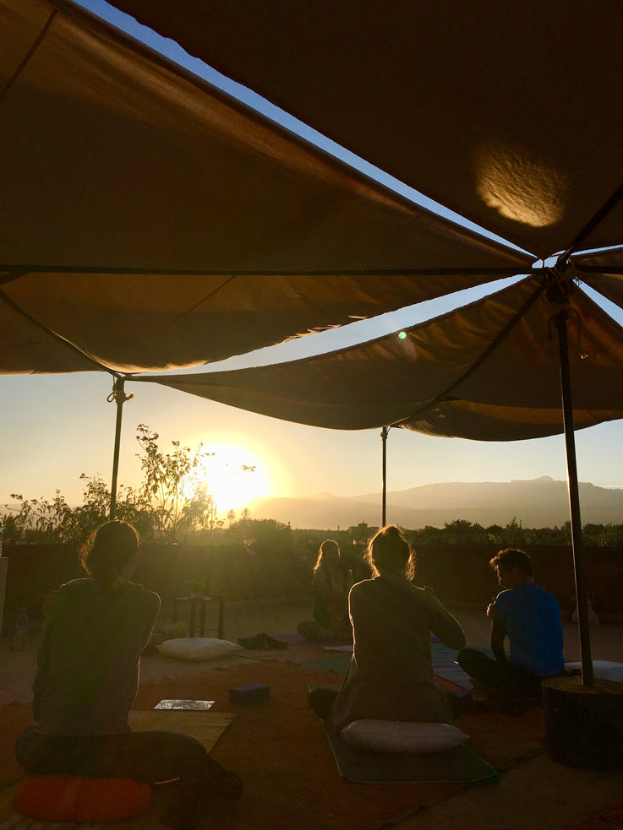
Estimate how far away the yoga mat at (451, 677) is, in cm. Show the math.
Edges: (433, 667), (472, 685)
Physical span ≈ 36.7 cm
Span in pixels = √((472 − 433)² + (685 − 667)²) = 43 px
Focal length ≈ 580 px
Depth = focal length × physical span ÷ span in pixels = 580 × 36.7 ÷ 43 = 495.0 cm
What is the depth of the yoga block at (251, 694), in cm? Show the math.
Edges: (228, 697), (270, 691)
Physical span ≈ 28.3 cm
Span in pixels = √((270 − 228)² + (697 − 691)²) = 42 px
Depth = focal length × physical span ÷ span in pixels = 580 × 28.3 ÷ 42 = 390.8 cm
